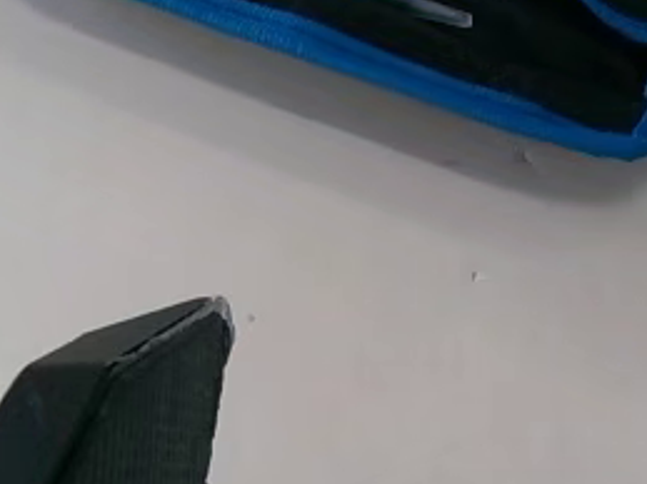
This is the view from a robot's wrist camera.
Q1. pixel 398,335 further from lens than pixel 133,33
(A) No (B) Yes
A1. A

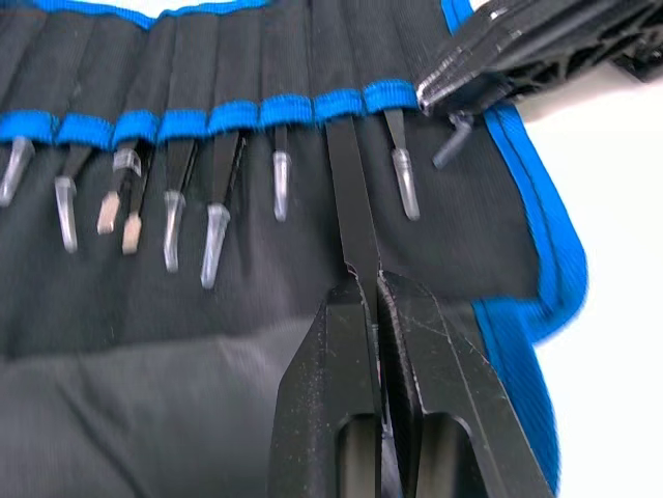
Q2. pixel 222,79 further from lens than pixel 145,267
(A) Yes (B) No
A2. A

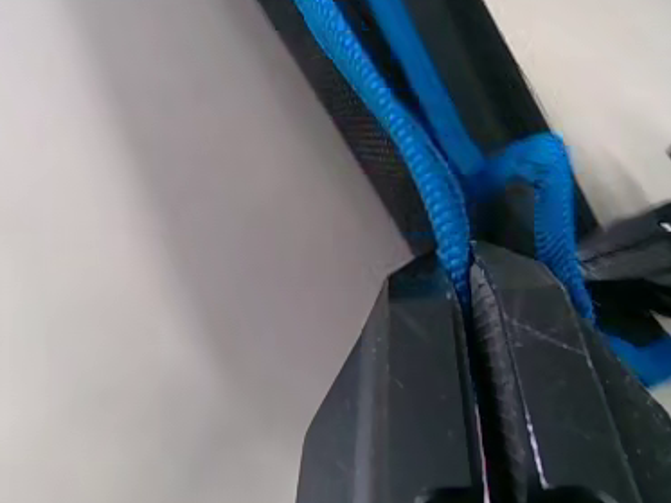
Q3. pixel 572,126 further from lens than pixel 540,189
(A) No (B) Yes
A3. B

